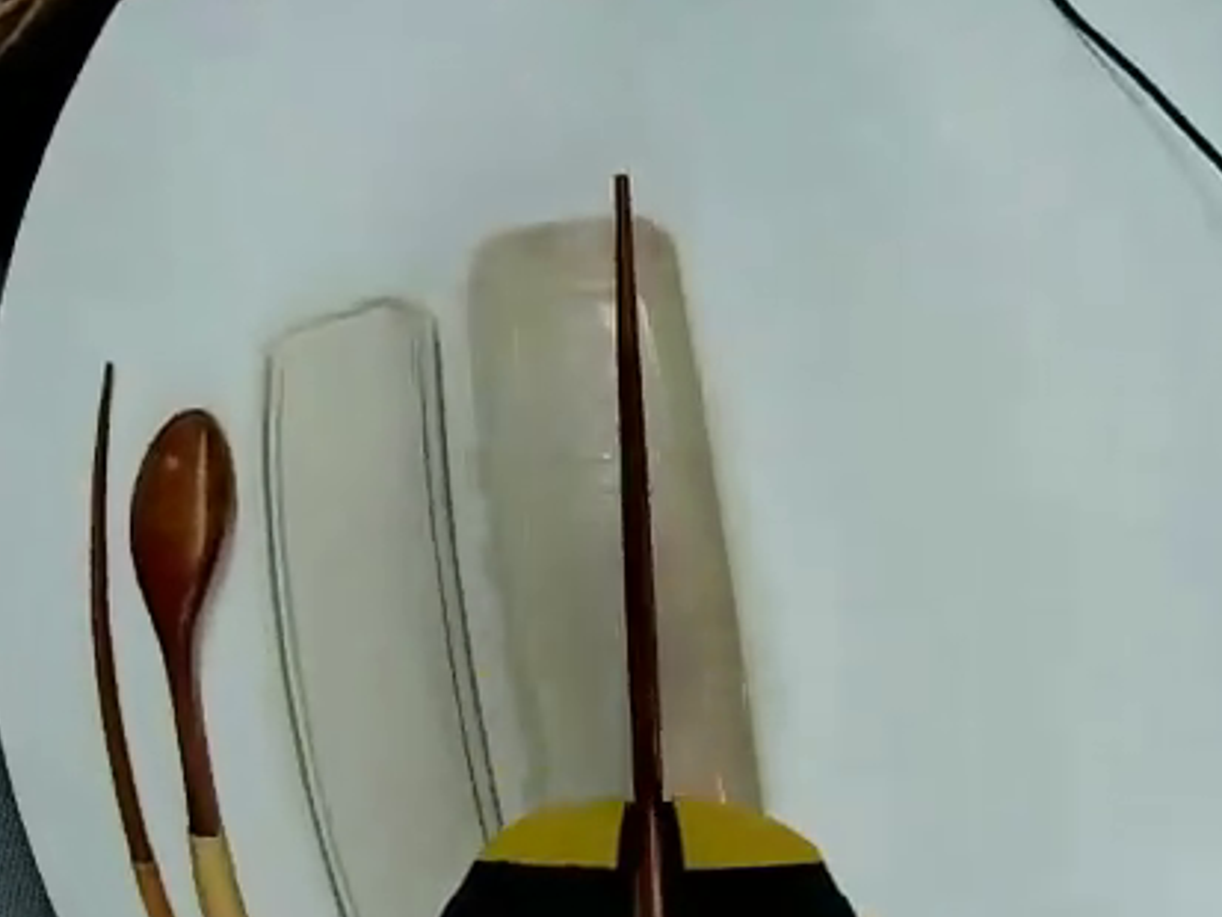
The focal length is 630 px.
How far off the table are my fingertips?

0.8 inches

